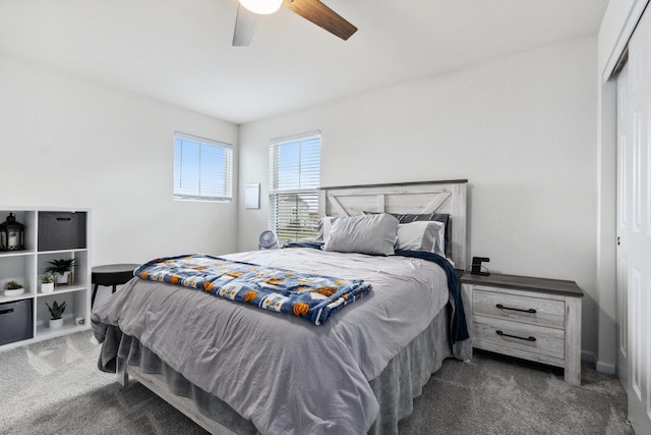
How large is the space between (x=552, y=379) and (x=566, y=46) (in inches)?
98.0

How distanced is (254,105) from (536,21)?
9.67 feet

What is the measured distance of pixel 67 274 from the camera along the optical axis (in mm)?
3051

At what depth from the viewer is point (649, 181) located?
137 cm

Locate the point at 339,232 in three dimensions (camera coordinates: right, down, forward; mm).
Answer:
(126, 140, 2965)

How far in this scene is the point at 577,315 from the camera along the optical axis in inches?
82.4

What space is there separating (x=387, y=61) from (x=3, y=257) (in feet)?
12.4

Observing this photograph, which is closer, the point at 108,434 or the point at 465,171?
the point at 108,434

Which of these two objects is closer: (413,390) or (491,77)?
(413,390)

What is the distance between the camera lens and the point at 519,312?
7.50ft

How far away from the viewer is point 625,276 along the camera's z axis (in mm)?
2039

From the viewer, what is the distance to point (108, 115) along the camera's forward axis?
11.3 ft

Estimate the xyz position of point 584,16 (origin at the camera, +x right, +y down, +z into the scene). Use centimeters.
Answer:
(180, -139, 225)

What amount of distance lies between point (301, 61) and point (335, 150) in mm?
1191

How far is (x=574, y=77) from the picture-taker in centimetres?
253

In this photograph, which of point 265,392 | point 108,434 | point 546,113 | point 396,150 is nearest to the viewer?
point 265,392

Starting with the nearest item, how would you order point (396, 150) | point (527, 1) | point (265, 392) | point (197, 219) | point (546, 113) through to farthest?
point (265, 392), point (527, 1), point (546, 113), point (396, 150), point (197, 219)

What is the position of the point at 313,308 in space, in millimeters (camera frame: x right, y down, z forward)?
(-43, 334, 1193)

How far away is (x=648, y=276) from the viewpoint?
1387 mm

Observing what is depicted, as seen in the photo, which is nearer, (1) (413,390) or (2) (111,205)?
(1) (413,390)

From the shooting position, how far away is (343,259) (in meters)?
2.51

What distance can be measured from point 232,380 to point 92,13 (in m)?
2.59

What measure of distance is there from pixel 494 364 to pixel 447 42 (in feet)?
8.16
